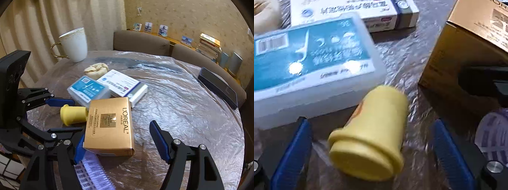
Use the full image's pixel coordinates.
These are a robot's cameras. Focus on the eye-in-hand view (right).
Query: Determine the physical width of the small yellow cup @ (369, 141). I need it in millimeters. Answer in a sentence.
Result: The small yellow cup @ (369, 141) is roughly 32 mm across.
